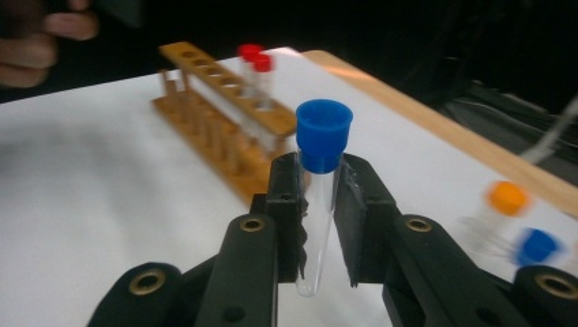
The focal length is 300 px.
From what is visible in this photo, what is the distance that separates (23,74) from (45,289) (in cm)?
17.0

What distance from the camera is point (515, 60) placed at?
1757 mm

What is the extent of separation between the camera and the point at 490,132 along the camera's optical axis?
158.1cm

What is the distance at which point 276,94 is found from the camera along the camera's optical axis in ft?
1.58

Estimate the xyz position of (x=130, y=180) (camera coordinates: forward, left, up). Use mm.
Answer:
(323, 173, -19)

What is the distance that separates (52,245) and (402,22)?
1.52 m

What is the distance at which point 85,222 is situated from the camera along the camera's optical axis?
27.9 centimetres

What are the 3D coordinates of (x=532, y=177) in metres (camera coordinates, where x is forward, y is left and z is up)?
(0.401, -0.333, -0.020)

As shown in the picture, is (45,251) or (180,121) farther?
(180,121)

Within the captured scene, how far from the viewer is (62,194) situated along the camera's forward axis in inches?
11.93

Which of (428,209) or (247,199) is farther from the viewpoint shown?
(428,209)

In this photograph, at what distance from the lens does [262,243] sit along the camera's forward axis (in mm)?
64

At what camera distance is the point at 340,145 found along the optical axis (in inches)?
2.81

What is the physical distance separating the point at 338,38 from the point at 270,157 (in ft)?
4.68

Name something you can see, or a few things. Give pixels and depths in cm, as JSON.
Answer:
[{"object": "blue cap", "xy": [323, 132], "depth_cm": 6.8}]

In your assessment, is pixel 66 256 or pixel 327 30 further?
pixel 327 30

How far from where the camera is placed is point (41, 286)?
0.765ft

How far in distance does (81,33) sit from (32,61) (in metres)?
0.04
